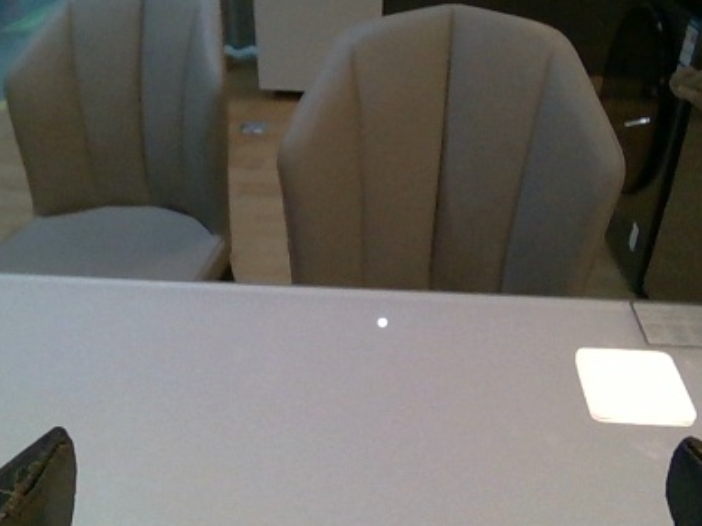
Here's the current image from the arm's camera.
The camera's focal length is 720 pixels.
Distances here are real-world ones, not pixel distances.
The Euclidean distance from pixel (15,476) to pixel (587,89) measures 0.991 m.
Pixel (596,335) is at a depth of 0.736 m.
The distance from the camera to pixel (194,396) is 0.645 m.
